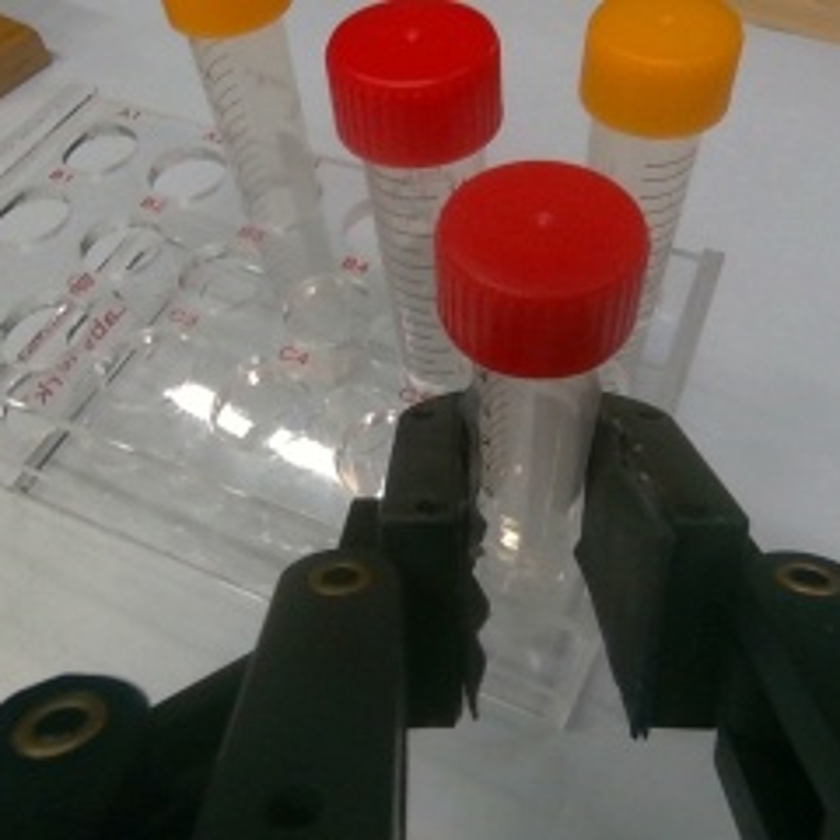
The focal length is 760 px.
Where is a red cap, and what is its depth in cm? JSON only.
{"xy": [540, 236], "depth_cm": 5.8}
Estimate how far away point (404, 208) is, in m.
0.10
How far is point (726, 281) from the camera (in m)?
0.24
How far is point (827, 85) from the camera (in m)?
0.29
